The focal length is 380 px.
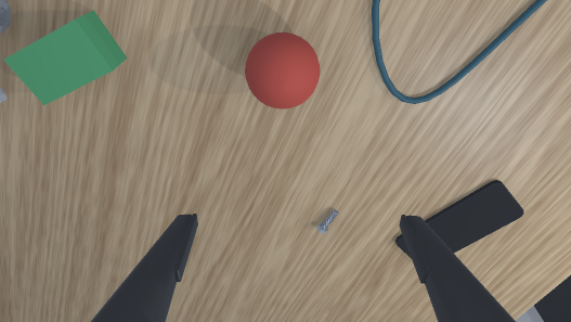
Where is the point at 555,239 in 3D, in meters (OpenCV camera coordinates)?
(0.351, 0.102, 0.494)

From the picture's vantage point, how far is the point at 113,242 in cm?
50.0

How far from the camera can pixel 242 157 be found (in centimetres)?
42.6

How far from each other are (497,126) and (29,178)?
533 mm

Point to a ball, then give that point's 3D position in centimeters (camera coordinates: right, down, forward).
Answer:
(282,71), at (-0.3, -7.3, 30.3)

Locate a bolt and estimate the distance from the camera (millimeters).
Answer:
(328,220), 465 millimeters

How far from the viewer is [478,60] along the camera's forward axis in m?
0.36

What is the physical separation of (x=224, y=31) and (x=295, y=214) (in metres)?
0.23

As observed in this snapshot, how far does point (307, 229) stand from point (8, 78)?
0.37 metres

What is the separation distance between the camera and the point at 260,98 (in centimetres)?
32.5

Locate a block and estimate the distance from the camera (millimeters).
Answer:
[67,59], 327 millimeters

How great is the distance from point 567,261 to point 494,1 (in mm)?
388

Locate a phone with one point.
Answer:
(472, 217)

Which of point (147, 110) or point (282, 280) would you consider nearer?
point (147, 110)

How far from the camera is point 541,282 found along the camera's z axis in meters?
0.54

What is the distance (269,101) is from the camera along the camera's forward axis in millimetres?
323

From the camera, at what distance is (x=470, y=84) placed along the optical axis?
14.82 inches

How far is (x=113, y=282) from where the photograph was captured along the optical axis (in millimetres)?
544

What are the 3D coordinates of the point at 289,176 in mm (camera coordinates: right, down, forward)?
(5, 18, 440)
